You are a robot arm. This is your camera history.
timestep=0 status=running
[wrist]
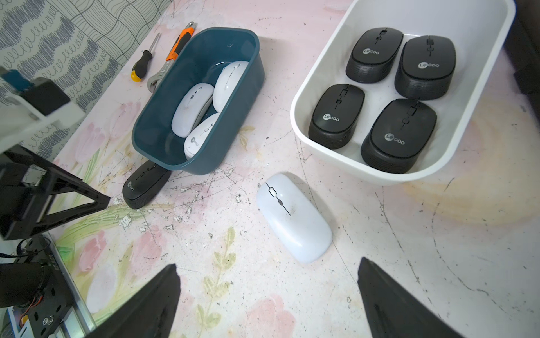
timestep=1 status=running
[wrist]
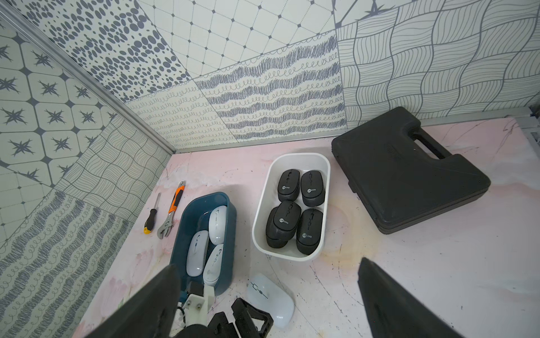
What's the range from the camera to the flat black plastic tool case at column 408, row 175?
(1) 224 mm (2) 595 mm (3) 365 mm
3
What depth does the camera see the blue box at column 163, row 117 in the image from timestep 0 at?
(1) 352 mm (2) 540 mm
1
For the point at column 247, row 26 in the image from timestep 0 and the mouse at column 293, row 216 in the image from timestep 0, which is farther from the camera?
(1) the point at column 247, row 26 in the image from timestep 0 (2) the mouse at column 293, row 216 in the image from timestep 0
1
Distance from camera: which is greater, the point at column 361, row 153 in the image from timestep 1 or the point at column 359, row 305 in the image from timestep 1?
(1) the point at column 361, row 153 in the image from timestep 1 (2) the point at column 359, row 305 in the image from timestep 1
1
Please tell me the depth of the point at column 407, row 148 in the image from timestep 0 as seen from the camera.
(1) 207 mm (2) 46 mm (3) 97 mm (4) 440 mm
1
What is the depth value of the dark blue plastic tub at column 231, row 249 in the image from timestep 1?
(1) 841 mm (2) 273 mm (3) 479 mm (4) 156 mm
3
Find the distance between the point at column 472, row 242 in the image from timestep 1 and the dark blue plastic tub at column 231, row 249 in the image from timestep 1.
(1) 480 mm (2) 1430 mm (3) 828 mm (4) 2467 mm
1
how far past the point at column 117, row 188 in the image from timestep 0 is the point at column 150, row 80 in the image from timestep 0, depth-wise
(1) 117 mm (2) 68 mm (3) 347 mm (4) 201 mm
2
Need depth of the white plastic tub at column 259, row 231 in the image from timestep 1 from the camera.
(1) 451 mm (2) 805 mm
1
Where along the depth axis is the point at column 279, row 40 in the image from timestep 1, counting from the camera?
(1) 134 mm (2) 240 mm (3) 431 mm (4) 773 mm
3
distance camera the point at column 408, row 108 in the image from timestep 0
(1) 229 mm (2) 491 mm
1
